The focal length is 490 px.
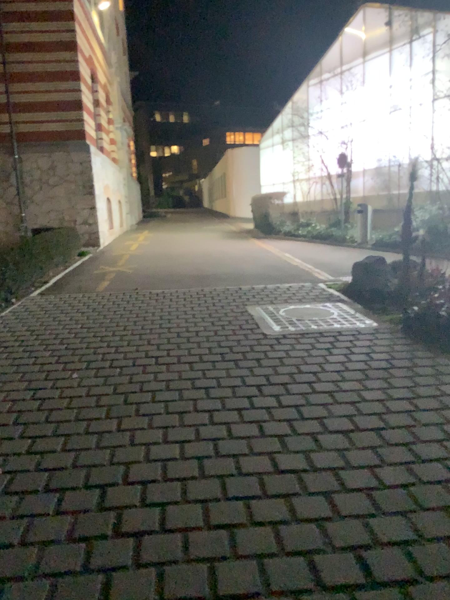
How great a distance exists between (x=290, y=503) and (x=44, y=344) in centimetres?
337

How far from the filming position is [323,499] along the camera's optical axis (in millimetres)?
2346

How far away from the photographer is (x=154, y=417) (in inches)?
128

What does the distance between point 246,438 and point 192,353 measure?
165 cm

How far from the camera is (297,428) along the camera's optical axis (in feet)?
10.0

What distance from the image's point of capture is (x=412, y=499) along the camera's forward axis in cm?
234

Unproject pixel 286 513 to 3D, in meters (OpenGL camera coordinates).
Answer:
(0.28, -1.01, -2.25)

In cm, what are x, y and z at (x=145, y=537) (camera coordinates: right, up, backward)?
(-34, -104, -211)

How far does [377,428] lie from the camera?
9.91ft

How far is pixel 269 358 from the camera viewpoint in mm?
4352

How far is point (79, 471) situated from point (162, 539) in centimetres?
75

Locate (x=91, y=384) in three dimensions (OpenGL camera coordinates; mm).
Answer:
(-1039, -713, -3850)

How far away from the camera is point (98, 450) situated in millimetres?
2848

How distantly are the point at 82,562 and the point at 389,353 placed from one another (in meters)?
3.22

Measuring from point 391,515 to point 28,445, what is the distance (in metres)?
2.06

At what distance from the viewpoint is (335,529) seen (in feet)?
6.99

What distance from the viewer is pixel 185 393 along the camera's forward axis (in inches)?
143
